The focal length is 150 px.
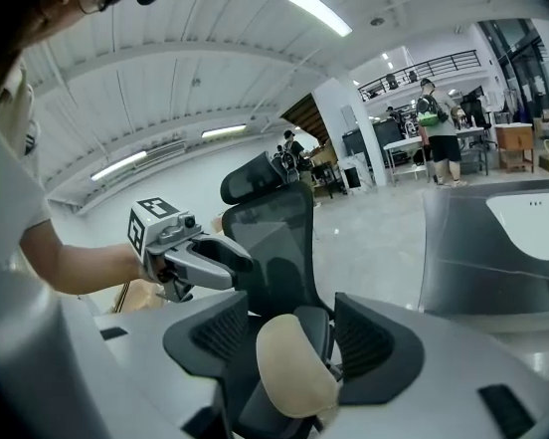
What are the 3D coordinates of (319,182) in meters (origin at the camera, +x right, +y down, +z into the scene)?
(1.175, -0.973, 3.755)

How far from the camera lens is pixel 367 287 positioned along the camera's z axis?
0.970m

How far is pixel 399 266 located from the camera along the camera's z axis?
37.58 inches

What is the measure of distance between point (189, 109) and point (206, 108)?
36.7cm

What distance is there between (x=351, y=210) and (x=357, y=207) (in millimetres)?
136

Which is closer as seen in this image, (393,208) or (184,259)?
(184,259)

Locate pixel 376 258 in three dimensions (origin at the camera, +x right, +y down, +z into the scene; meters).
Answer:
(0.934, 0.363, 1.178)

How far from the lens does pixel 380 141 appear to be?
2.521 m

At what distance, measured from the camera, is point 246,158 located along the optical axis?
15.788ft

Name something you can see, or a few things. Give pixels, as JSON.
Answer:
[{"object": "case", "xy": [294, 366]}]

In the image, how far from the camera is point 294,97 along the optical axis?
317.3 centimetres

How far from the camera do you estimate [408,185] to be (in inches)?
82.65

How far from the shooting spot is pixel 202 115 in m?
2.707

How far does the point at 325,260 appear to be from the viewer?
4.983ft

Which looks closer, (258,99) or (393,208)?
(393,208)

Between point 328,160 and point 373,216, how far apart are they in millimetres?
2255

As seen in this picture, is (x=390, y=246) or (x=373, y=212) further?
(x=373, y=212)

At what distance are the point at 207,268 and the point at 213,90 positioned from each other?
10.705ft
